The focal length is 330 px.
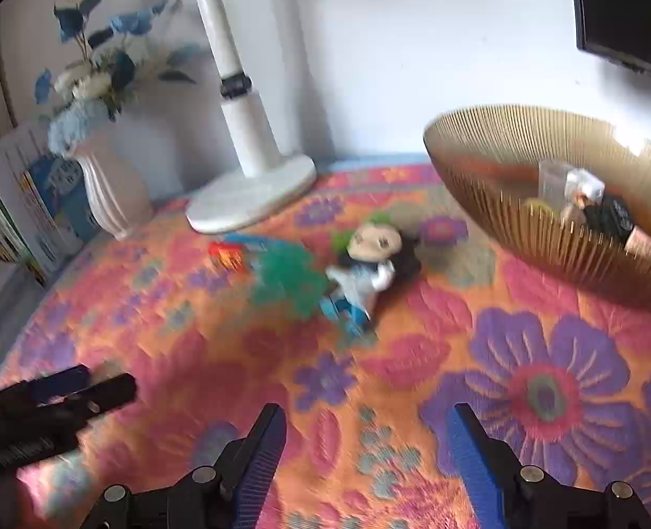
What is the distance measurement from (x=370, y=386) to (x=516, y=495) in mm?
92

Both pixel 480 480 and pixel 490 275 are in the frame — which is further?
pixel 490 275

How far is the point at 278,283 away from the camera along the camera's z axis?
184 millimetres

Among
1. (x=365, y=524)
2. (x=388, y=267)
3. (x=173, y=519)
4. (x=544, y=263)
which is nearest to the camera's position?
(x=173, y=519)

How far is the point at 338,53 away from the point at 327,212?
0.210 metres

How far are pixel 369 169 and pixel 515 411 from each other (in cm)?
28.2

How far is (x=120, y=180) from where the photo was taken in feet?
1.174

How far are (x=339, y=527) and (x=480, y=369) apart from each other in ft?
0.308

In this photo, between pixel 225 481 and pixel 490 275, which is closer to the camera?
pixel 225 481

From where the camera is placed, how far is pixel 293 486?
0.364 ft

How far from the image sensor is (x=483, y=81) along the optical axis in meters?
0.292

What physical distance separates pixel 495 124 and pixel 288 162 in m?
0.229

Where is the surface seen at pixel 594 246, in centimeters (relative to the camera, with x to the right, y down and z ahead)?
(9.9, -1.2, 9.2)

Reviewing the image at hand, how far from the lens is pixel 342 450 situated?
11.9cm

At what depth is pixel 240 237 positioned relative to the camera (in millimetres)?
247

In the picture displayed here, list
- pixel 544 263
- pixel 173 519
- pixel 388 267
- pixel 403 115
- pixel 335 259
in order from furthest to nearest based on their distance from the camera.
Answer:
pixel 403 115 → pixel 335 259 → pixel 388 267 → pixel 544 263 → pixel 173 519

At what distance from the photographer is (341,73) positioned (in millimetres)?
339

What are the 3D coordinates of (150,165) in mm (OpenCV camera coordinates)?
(-300, -180, 484)

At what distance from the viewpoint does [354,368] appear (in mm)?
151

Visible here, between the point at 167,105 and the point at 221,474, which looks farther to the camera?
the point at 167,105

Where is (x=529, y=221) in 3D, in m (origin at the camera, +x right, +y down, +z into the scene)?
(0.081, -0.021, 0.113)

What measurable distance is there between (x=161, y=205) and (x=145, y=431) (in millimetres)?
370

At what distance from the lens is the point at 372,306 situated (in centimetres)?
16.7
